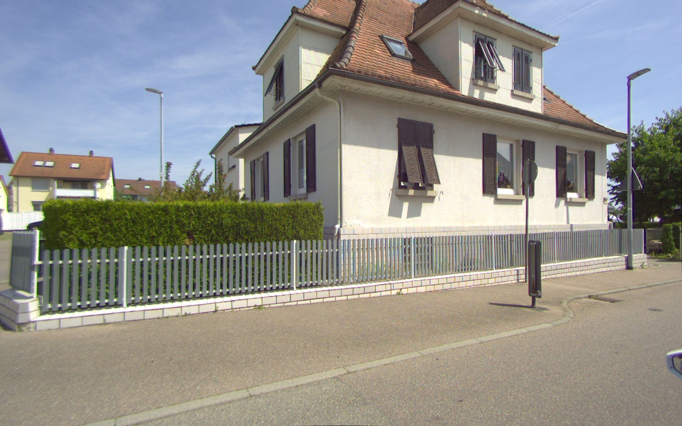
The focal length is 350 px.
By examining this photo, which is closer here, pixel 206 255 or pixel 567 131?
pixel 206 255

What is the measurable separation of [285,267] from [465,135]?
6.30m

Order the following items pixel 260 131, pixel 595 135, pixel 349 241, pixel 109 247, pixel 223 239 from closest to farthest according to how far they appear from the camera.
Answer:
pixel 109 247 < pixel 223 239 < pixel 349 241 < pixel 260 131 < pixel 595 135

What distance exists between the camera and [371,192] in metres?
8.12

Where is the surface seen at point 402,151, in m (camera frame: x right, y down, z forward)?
(1.43, -1.50, 8.50)

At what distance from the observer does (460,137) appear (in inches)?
378

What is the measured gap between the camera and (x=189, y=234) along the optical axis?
19.2 feet

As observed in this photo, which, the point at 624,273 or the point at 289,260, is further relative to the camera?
the point at 624,273

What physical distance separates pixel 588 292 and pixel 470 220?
3.15 metres

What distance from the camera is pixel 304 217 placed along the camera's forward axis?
6692mm

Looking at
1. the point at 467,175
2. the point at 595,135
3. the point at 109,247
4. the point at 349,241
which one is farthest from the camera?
the point at 595,135

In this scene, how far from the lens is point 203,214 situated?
234 inches

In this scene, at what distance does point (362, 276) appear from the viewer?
22.8ft

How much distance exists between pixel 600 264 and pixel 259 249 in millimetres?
10851

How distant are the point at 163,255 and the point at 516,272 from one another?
8.17 meters

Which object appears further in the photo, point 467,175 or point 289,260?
point 467,175

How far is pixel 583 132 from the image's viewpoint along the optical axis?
39.8 ft

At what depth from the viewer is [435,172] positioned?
9154mm

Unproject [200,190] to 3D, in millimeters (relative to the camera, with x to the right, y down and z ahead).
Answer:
(-2893, -493, 7069)

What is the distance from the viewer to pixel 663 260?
1334 cm

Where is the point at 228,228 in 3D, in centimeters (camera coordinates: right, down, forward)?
(-201, 22, 610)

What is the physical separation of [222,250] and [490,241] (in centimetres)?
640

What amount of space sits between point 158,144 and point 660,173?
24.0 m
